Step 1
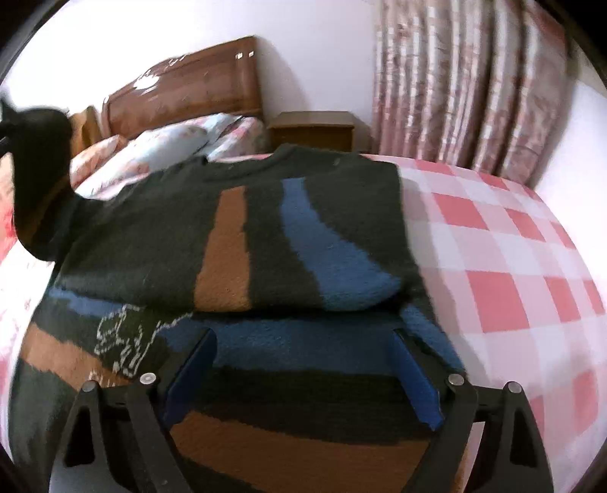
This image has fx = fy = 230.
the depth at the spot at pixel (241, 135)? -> The range from the camera to the spot at pixel (241, 135) is 41.1 inches.
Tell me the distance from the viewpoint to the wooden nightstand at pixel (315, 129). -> The depth of the wooden nightstand at pixel (315, 129) is 43.8 inches.
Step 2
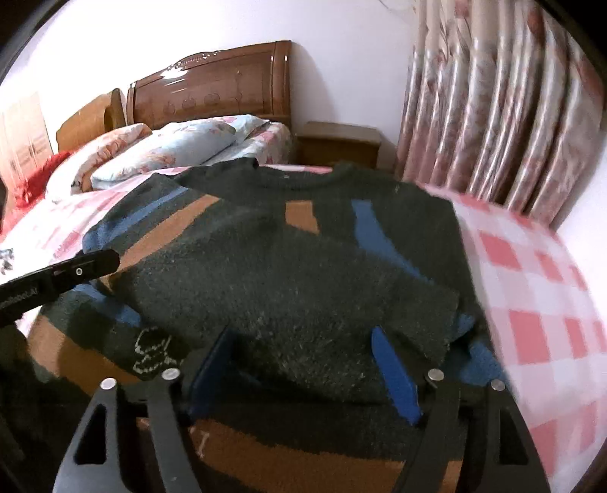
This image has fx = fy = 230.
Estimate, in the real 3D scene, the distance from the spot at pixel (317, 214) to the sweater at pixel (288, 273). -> The distance of the spot at pixel (317, 214) from the sweater at pixel (288, 273) is about 3.0 inches.
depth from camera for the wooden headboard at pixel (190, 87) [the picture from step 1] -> Relative to the camera, the wooden headboard at pixel (190, 87) sits at a depth of 43.8 inches.
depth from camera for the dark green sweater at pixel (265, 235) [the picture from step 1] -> From the lens, the dark green sweater at pixel (265, 235) is about 6.5 inches away.
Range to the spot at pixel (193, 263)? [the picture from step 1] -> The estimated depth of the spot at pixel (193, 263) from the camera is 5.9 inches.
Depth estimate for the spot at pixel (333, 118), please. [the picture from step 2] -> The spot at pixel (333, 118) sits 52.4 inches from the camera.
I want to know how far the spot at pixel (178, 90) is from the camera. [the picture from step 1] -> The estimated depth of the spot at pixel (178, 90) from the camera is 44.0 inches.
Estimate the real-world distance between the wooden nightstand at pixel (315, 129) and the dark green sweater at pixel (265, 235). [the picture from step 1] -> The straight-line distance between the wooden nightstand at pixel (315, 129) and the dark green sweater at pixel (265, 235) is 46.7 inches.
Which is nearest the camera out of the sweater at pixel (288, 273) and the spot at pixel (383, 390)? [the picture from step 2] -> Measured from the camera, the closer of the sweater at pixel (288, 273) and the spot at pixel (383, 390) is the spot at pixel (383, 390).
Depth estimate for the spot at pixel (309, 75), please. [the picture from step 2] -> From where the picture was taken, the spot at pixel (309, 75) is about 44.8 inches away.
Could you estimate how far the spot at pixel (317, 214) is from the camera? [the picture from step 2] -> As far as I can tell, the spot at pixel (317, 214) is 7.9 inches from the camera.
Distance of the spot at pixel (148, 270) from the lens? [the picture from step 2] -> The camera depth at the spot at pixel (148, 270) is 5.7 inches.
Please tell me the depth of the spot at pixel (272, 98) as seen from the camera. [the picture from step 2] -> From the lens, the spot at pixel (272, 98) is about 47.8 inches away.
